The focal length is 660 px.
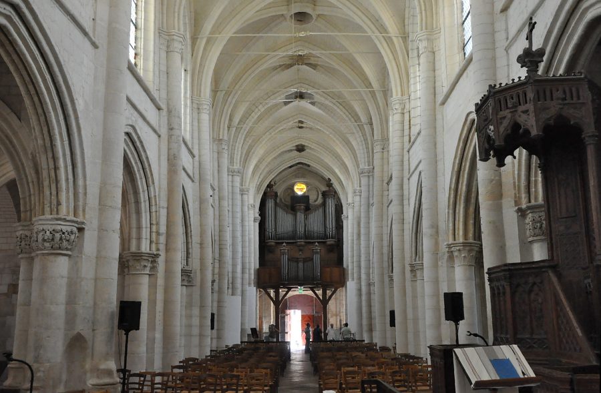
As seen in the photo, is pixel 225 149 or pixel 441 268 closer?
pixel 441 268

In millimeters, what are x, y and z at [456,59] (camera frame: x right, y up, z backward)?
(4051, 3557, -17250)

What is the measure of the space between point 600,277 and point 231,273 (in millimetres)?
29482

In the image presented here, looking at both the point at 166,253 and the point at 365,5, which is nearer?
the point at 166,253

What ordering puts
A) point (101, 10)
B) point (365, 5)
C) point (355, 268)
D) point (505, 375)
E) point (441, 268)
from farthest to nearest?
point (355, 268), point (365, 5), point (441, 268), point (101, 10), point (505, 375)

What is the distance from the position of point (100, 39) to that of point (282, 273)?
33.8 meters

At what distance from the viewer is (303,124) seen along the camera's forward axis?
40.9 meters

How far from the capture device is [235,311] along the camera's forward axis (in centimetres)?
3531

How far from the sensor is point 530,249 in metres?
11.3

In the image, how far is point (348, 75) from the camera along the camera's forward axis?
3005 centimetres

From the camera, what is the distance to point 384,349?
79.7ft

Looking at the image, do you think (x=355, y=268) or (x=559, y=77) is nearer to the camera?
(x=559, y=77)

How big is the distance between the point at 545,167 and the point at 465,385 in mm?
3171

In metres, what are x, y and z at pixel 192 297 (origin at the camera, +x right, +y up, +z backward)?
(-3.68, -3.44, -22.64)

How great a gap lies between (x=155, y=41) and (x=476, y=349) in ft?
48.4

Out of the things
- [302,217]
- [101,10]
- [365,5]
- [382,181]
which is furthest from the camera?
[302,217]

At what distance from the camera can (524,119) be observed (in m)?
7.73

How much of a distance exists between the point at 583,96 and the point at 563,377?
128 inches

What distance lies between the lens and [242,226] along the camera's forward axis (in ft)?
131

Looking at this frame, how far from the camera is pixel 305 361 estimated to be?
31.6 metres

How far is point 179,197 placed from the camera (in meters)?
18.4

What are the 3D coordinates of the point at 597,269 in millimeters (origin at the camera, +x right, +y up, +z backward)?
(3192, -783, -7141)

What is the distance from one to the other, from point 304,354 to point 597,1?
3280 centimetres
